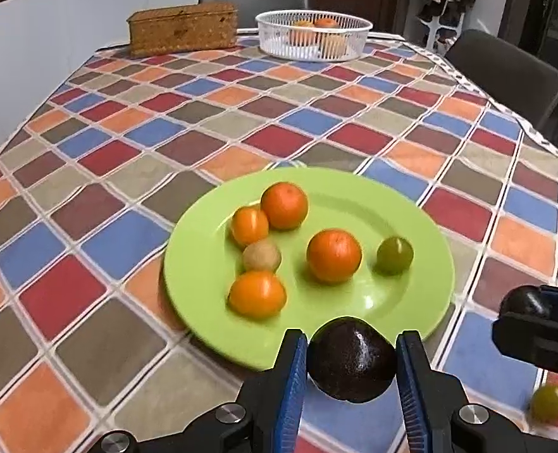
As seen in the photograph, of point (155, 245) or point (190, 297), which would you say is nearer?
point (190, 297)

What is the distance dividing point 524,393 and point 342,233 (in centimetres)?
17.5

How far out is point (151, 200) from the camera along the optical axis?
1.233 ft

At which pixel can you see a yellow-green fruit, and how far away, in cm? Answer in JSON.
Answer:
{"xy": [550, 402], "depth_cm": 18.1}

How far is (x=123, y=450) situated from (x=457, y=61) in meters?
0.95

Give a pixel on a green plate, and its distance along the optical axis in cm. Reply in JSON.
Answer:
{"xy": [204, 269], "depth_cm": 28.6}

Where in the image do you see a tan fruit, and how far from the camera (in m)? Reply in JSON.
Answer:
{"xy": [261, 256], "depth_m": 0.278}

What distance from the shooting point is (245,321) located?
251mm

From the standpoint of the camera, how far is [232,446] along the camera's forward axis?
72 mm

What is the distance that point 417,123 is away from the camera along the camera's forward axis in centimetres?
53.1

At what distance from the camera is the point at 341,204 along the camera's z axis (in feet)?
1.16

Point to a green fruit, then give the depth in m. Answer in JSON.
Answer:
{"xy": [395, 255], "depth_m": 0.281}

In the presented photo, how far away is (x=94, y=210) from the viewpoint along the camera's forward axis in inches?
14.39

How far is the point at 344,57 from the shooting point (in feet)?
2.50

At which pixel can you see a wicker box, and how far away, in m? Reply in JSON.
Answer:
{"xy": [182, 28], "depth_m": 0.791}

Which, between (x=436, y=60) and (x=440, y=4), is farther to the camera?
(x=440, y=4)

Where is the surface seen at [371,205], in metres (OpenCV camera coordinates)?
(0.083, -0.019, 0.344)

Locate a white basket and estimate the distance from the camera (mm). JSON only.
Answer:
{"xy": [313, 35], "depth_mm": 736}

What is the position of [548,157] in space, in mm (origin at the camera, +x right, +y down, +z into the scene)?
(401, -111, 479)

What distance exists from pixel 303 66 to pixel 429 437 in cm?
75.0

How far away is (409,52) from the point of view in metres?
0.89

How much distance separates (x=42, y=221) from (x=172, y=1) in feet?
5.46

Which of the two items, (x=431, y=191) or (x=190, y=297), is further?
(x=431, y=191)
